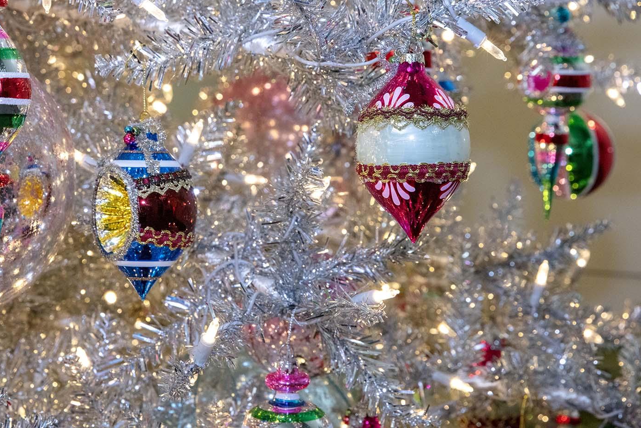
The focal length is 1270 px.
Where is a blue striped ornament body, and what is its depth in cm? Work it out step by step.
Location: (144, 207)
Opposite edges: (142, 298), (144, 121)
Apparent size = √((144 − 142)² + (298 − 121)²) = 177 px
Physical size ≈ 11.1 cm
Distance from the camera = focal length × physical size ÷ apparent size = 1270 × 11.1 ÷ 177 = 79.6 cm
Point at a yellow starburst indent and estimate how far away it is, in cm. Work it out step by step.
Location: (112, 212)
Opposite edges: (111, 174), (114, 250)
Apparent size = √((114 − 111)² + (250 − 174)²) = 76 px
Physical size ≈ 4.8 cm
Distance from the camera = focal length × physical size ÷ apparent size = 1270 × 4.8 ÷ 76 = 80.2 cm
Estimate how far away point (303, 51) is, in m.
0.824
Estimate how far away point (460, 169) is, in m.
0.722
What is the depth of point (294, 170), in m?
0.849
